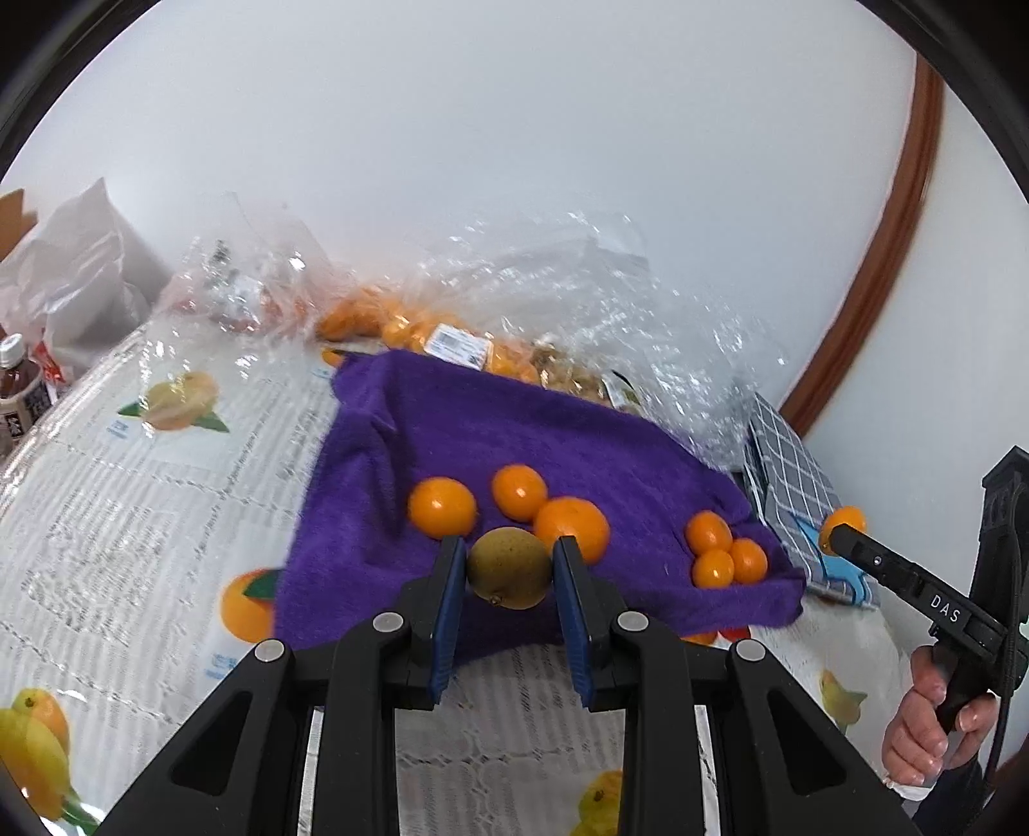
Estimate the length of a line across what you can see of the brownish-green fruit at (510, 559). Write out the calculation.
Physical size ≈ 2.5 cm
Opposite edges: (500, 606), (518, 528)
Size in the image = sqrt((518 - 500)^2 + (606 - 528)^2) = 80 px
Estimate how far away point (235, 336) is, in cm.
23.4
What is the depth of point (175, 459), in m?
0.165
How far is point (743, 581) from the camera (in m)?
0.256
